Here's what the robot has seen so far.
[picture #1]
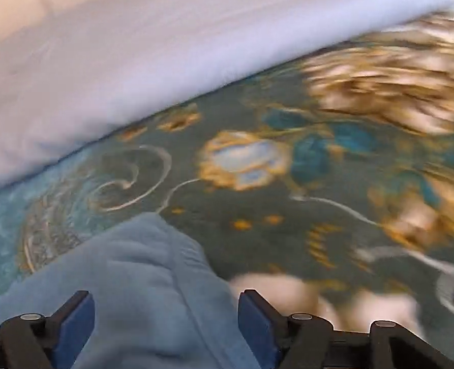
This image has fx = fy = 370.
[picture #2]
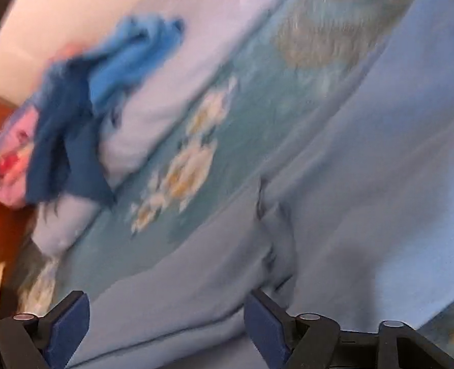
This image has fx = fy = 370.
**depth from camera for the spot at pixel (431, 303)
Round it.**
13 centimeters

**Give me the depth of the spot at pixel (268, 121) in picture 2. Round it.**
32 centimeters

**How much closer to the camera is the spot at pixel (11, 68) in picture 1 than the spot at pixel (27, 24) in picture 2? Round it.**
92 centimeters

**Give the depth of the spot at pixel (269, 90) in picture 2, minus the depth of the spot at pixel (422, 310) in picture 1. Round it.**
18 centimeters

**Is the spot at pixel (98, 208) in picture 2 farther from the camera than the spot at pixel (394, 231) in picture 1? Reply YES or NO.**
YES

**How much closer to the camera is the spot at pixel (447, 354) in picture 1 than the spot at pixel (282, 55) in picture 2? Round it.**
22 centimeters

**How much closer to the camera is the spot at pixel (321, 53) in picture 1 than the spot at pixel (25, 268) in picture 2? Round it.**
48 centimeters

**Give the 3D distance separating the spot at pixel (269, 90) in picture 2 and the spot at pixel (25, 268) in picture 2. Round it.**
84 centimeters

